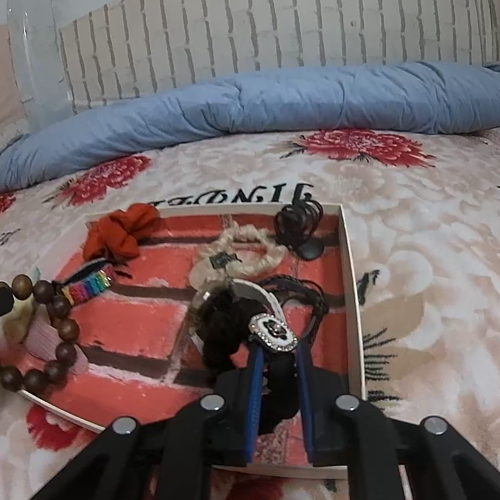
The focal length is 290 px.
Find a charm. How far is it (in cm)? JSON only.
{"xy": [273, 333], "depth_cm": 11.5}
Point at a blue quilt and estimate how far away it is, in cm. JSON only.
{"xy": [409, 97], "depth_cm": 56.0}
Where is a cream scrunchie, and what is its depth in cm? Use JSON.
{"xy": [205, 269], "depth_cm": 24.1}
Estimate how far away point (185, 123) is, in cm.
61.9
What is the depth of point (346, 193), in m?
0.36
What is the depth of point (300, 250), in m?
0.27
